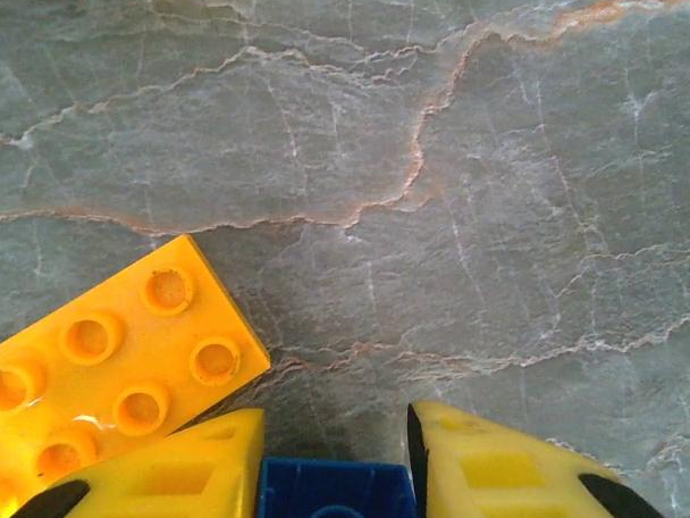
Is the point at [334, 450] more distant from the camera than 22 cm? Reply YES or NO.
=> NO.
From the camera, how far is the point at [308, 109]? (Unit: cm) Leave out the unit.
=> 9.9
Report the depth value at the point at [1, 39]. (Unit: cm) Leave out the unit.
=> 8.7
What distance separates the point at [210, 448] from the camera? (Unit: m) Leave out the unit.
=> 0.072
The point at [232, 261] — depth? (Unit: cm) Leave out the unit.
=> 9.6
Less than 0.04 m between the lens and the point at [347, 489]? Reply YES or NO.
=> NO.
